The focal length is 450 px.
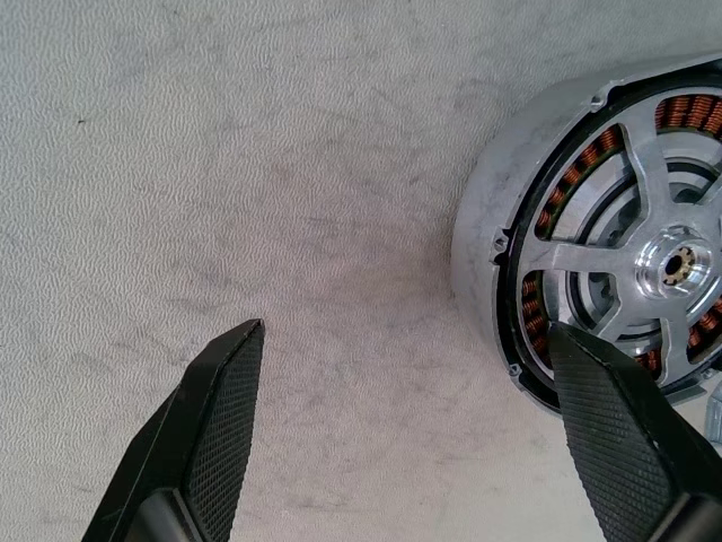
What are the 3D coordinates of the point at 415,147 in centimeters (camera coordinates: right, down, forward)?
(1.7, -3.4, 12.2)

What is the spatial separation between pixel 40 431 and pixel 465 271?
0.425ft

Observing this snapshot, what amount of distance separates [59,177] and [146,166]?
0.067ft

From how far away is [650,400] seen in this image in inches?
2.78

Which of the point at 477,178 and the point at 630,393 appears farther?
the point at 477,178

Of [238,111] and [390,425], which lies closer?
[238,111]

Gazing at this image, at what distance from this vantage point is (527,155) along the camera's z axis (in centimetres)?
10.6

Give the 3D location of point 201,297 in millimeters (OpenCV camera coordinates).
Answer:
(-42, 8, 124)

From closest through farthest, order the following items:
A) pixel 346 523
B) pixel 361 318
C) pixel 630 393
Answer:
pixel 630 393
pixel 361 318
pixel 346 523

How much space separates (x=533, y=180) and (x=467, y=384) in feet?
0.25

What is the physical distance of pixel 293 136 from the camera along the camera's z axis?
11.5cm

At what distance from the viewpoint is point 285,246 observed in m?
0.12

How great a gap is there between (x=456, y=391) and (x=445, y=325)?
0.03 metres

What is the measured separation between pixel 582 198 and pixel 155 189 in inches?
4.20

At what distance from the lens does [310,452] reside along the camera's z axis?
14.7cm

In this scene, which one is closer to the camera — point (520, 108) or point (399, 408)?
point (520, 108)

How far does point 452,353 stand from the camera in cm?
14.5

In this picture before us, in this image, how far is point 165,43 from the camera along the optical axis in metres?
0.10

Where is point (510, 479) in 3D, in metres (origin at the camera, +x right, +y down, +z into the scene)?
(0.060, 0.079, 0.167)

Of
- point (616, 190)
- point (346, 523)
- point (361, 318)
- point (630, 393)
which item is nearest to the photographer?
point (630, 393)

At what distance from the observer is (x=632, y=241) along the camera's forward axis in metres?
0.11

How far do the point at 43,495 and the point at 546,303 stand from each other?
6.21 inches

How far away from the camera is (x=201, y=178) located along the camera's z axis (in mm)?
114
